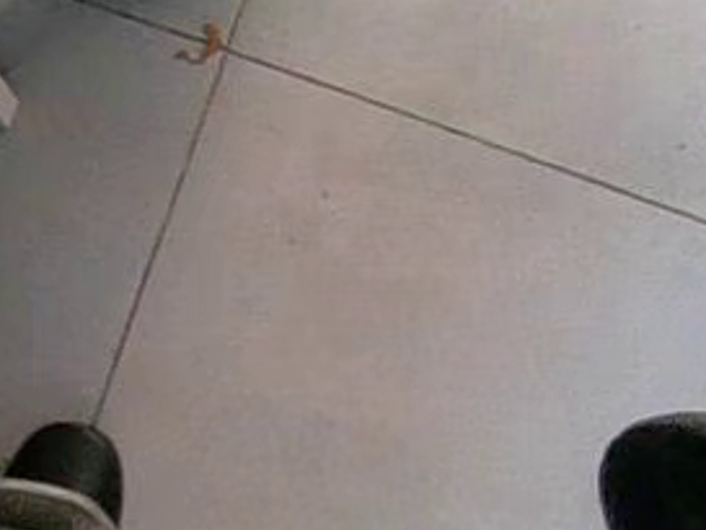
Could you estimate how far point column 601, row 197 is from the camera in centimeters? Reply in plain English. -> Point column 601, row 197 sits about 64.5 centimeters away.
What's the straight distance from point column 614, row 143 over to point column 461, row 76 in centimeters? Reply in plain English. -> Best guess: 9.9 centimeters.
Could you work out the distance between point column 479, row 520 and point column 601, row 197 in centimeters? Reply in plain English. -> They're about 20.5 centimeters apart.
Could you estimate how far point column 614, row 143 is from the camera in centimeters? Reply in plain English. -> Roughly 64.8 centimeters.
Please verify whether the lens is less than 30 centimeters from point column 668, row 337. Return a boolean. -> false
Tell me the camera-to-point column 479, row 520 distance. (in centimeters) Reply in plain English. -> Approximately 62.9 centimeters.
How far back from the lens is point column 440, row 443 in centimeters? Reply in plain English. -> Approximately 62.6 centimeters.
